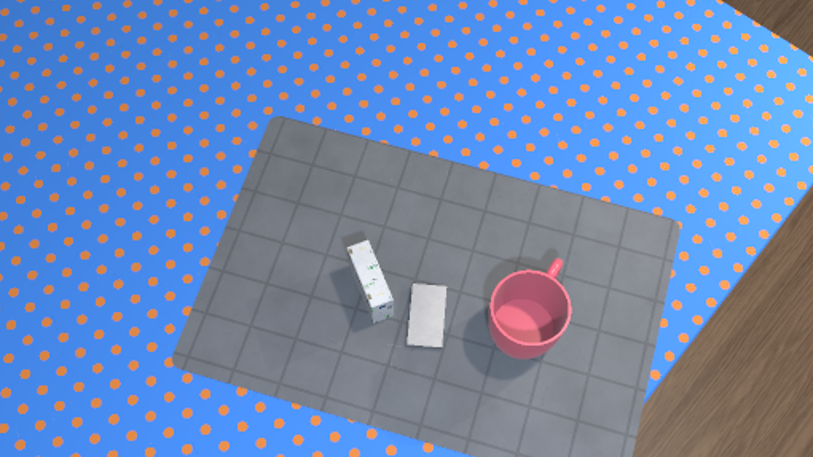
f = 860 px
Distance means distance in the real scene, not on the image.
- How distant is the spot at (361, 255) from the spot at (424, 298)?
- 0.08m
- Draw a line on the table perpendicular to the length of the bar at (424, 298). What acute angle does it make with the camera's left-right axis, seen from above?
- 5 deg
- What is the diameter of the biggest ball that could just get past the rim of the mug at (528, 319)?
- 0.07m
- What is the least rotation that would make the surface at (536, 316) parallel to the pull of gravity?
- 89 deg
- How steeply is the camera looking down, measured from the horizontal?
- 64 deg
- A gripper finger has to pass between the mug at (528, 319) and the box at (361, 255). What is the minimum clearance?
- 0.09m
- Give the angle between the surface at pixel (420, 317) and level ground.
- 0 deg
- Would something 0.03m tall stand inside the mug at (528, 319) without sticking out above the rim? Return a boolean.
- true
